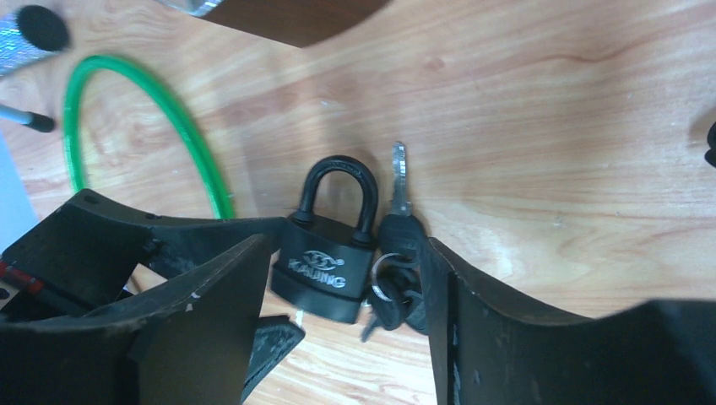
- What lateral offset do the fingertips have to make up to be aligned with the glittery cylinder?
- 27.3 cm left to line up with the glittery cylinder.
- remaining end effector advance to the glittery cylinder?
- 23.0 cm ahead.
